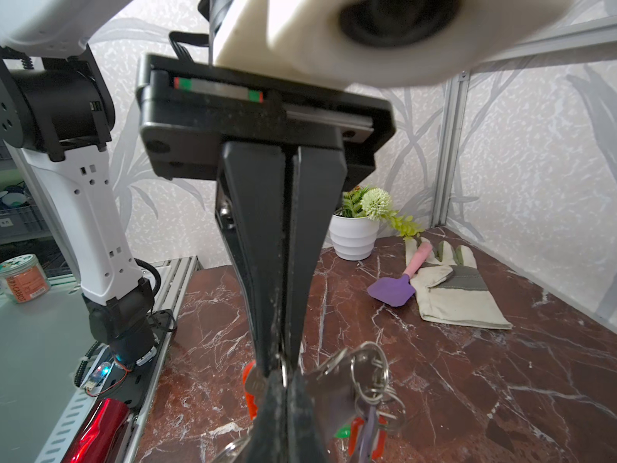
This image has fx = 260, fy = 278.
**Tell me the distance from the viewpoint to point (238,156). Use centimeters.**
8.5

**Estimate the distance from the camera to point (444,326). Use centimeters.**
46.9

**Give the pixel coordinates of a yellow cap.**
Not found.

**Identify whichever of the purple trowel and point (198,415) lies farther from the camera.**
purple trowel

